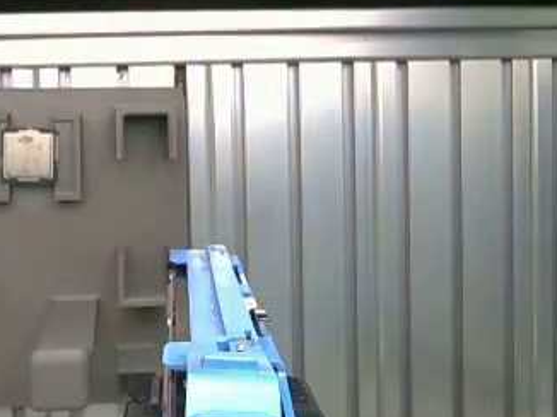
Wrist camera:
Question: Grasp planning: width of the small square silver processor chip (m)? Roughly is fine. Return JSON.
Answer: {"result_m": 0.03}

